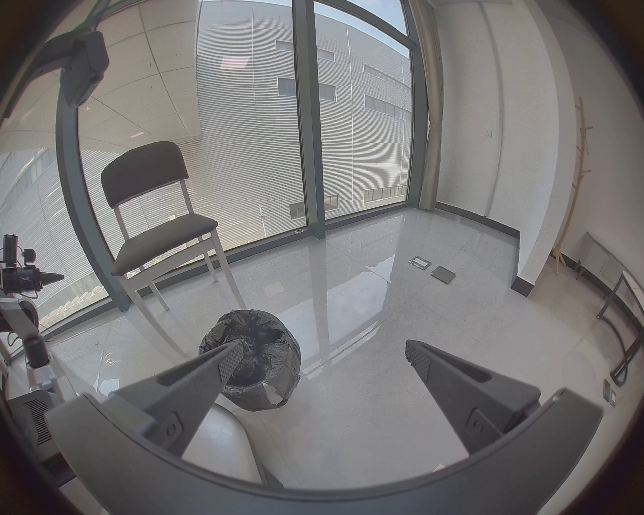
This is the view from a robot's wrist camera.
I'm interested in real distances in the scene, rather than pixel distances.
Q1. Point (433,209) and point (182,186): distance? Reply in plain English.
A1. Approximately 239 cm.

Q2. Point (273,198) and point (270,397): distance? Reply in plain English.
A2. Approximately 114 cm.

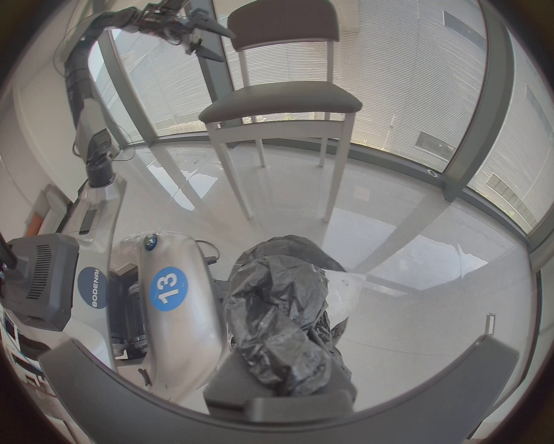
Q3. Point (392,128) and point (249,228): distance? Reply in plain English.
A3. Approximately 92 cm.

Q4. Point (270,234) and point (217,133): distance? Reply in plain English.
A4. Approximately 39 cm.

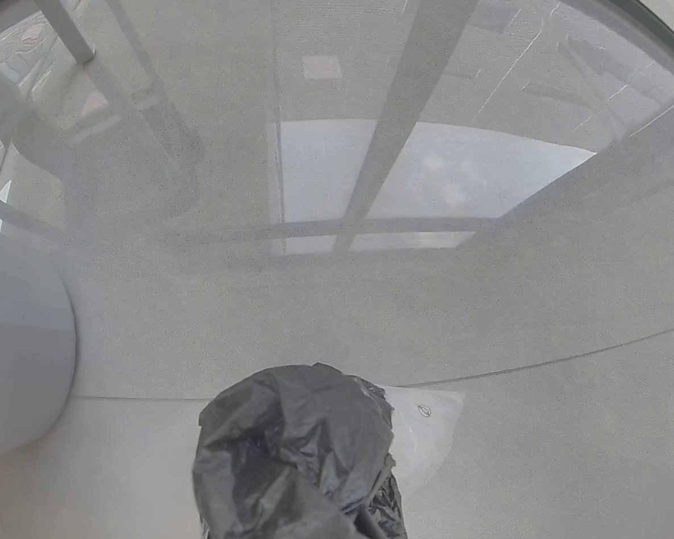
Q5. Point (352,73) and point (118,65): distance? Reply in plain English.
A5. Approximately 26 cm.

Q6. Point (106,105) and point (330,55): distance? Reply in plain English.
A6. Approximately 24 cm.

